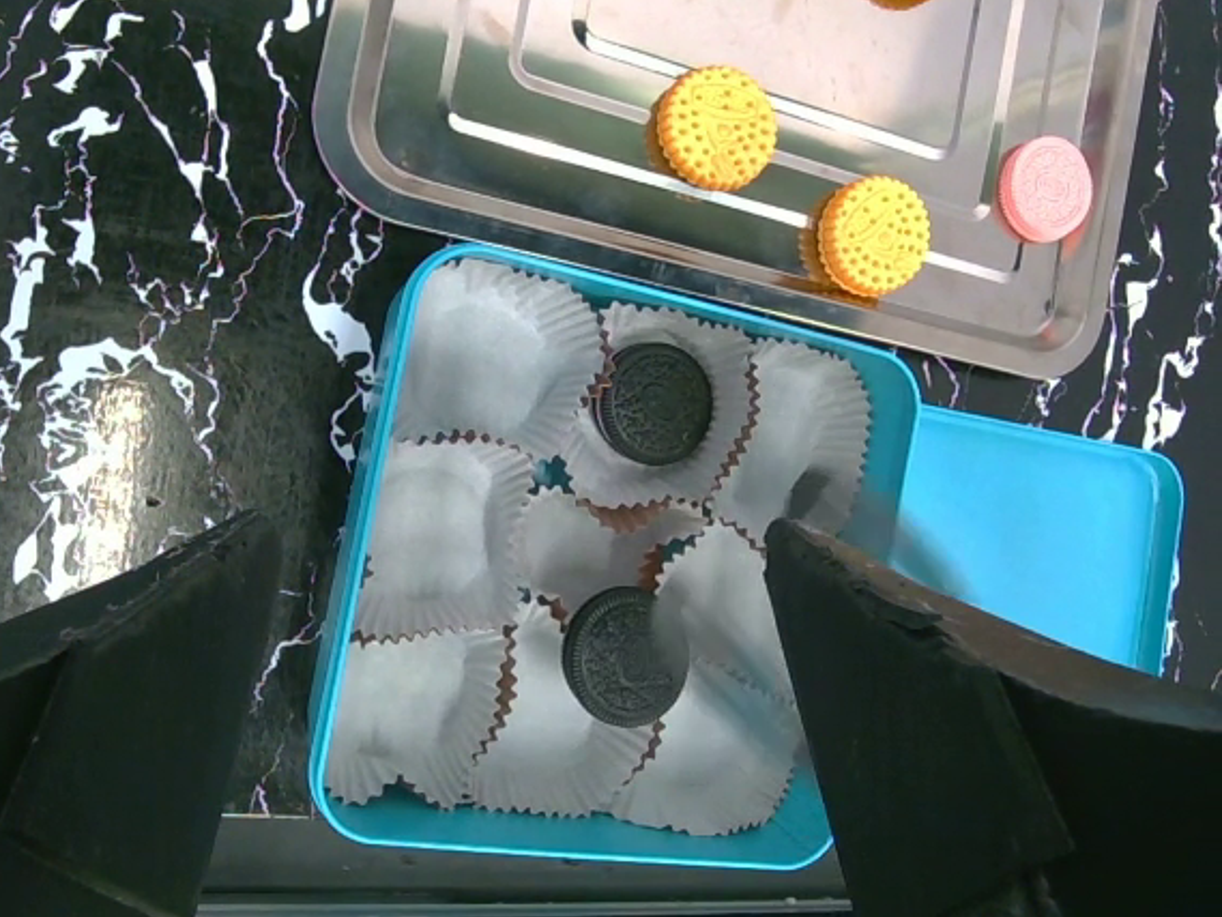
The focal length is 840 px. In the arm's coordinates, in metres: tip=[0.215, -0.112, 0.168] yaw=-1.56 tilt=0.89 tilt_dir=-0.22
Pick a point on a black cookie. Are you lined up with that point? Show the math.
Black cookie: pixel (623, 668)
Where the gripper would land if it went straight down: (421, 484)
Offset right in the image ~ 0.066 m
Offset up in the image ~ -0.062 m
Image right, in the arm's axes = (cos(yaw), sin(yaw)) = (cos(-1.56), sin(-1.56)) = (0.011, -1.000)
Image up, in the arm's axes = (-sin(yaw), cos(yaw)) = (1.000, 0.011)
Move = offset right * image right + offset up * image up = 0.066 * (0.011, -1.000) + (-0.062) * (1.000, 0.011) = (-0.061, -0.067) m
New position = tip + move = (0.215, -0.112) + (-0.061, -0.067) = (0.154, -0.179) m
Distance to move = sqrt((-0.061)**2 + (-0.067)**2) = 0.091 m
Lined up (within 0.02 m)? 0.091 >= 0.02, so no
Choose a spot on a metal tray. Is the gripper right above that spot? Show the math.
Metal tray: pixel (507, 41)
Where the gripper would land if it went straight down: (421, 484)
Offset right in the image ~ 0.034 m
Offset up in the image ~ 0.162 m
Image right, in the arm's axes = (cos(yaw), sin(yaw)) = (cos(-1.56), sin(-1.56)) = (0.011, -1.000)
Image up, in the arm's axes = (-sin(yaw), cos(yaw)) = (1.000, 0.011)
Move = offset right * image right + offset up * image up = 0.034 * (0.011, -1.000) + 0.162 * (1.000, 0.011) = (0.162, -0.032) m
New position = tip + move = (0.215, -0.112) + (0.162, -0.032) = (0.377, -0.144) m
Distance to move = sqrt(0.162**2 + (-0.032)**2) = 0.165 m
Lined up (within 0.02 m)? 0.165 >= 0.02, so no
